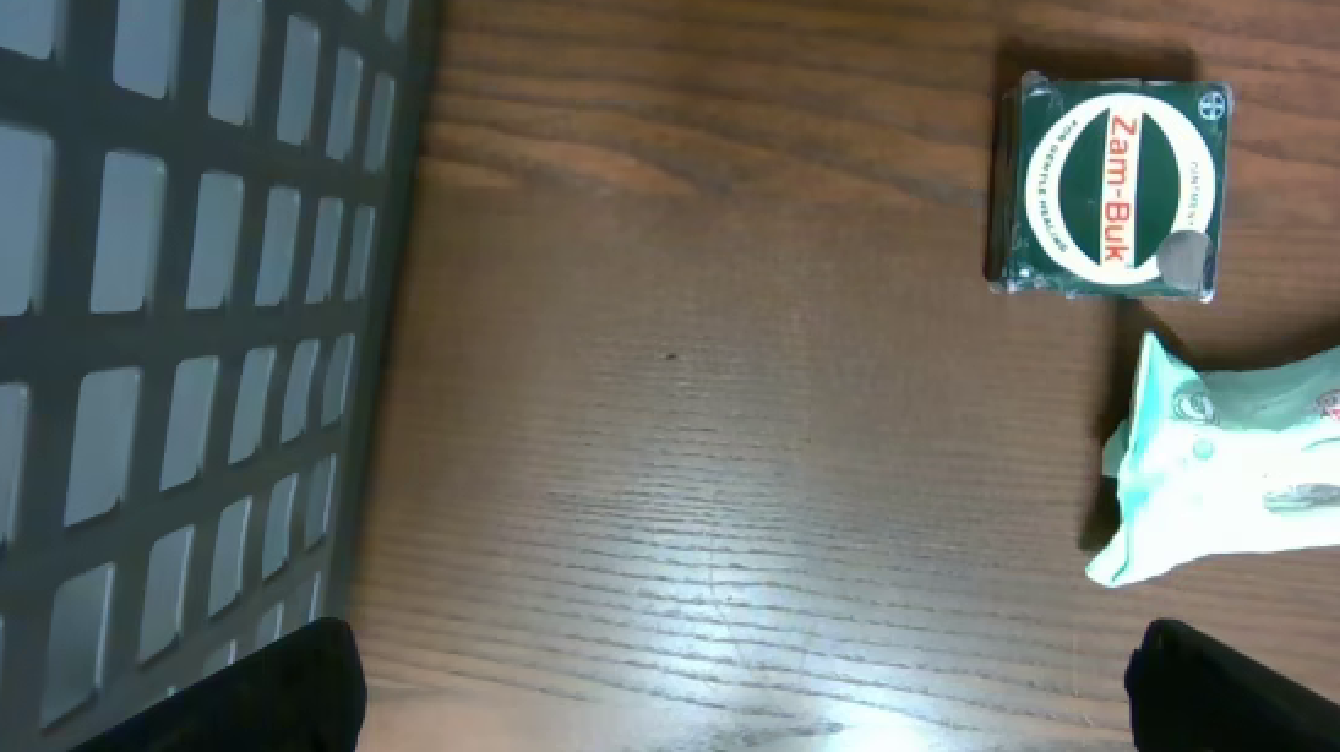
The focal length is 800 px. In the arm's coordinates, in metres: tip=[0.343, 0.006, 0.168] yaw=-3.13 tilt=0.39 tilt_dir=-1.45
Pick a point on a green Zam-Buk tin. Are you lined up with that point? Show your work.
Green Zam-Buk tin: at (1110, 160)
Going straight down, the gripper lands at: (759, 449)
Gap right in the image: about 0.103 m
Gap up in the image: about 0.092 m
Image right, in the arm's axes = (cos(yaw), sin(yaw)) = (cos(-3.13), sin(-3.13)) = (-1.000, -0.012)
Image up, in the arm's axes = (-sin(yaw), cos(yaw)) = (0.012, -1.000)
Move = gap right * image right + gap up * image up = 0.103 * (-1.000, -0.012) + 0.092 * (0.012, -1.000) = (-0.102, -0.093) m
Goal = tip + move = (0.343, 0.006) + (-0.102, -0.093) = (0.241, -0.087) m
Distance to move = sqrt((-0.102)^2 + (-0.093)^2) = 0.138 m
Lined up (within 0.02 m)? 0.138 >= 0.02, so no
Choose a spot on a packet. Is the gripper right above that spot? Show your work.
Packet: at (1333, 449)
Going straight down, the gripper lands at: (759, 449)
Gap right in the image: about 0.165 m
Gap up in the image: about 0.009 m
Image right, in the arm's axes = (cos(yaw), sin(yaw)) = (cos(-3.13), sin(-3.13)) = (-1.000, -0.012)
Image up, in the arm's axes = (-sin(yaw), cos(yaw)) = (0.012, -1.000)
Move = gap right * image right + gap up * image up = 0.165 * (-1.000, -0.012) + 0.009 * (0.012, -1.000) = (-0.165, -0.011) m
Goal = tip + move = (0.343, 0.006) + (-0.165, -0.011) = (0.178, -0.005) m
Distance to move = sqrt((-0.165)^2 + (-0.011)^2) = 0.165 m
Lined up (within 0.02 m)? 0.165 >= 0.02, so no
